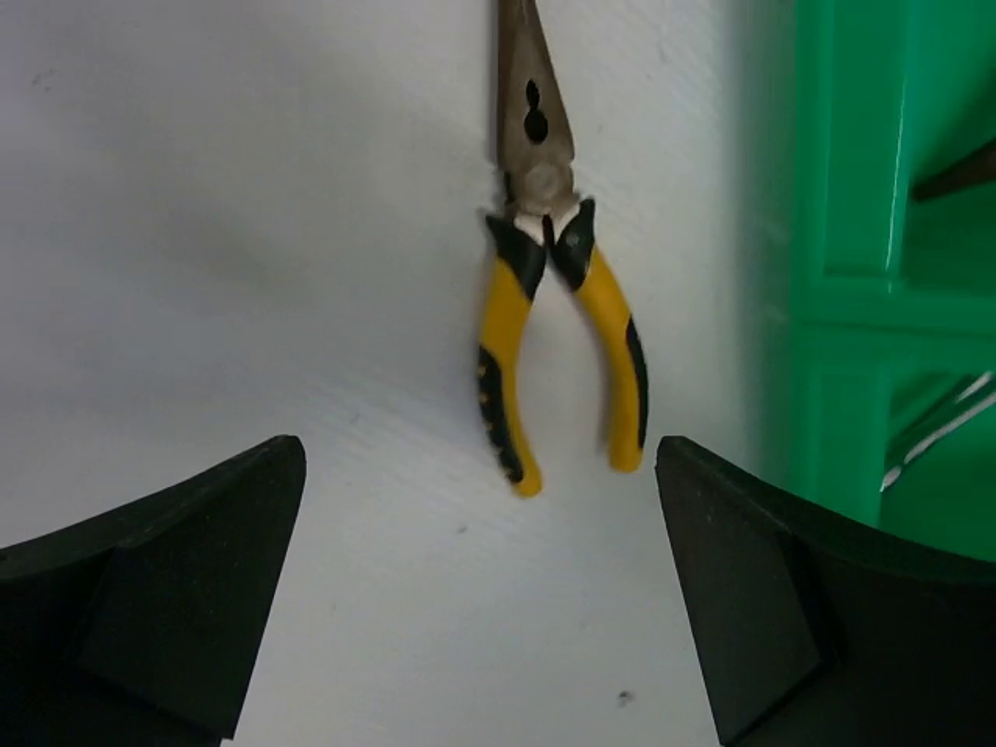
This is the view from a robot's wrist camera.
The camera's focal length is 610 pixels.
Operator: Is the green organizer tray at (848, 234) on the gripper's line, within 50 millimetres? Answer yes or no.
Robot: no
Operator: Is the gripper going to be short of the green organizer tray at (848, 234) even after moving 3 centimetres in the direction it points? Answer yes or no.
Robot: yes
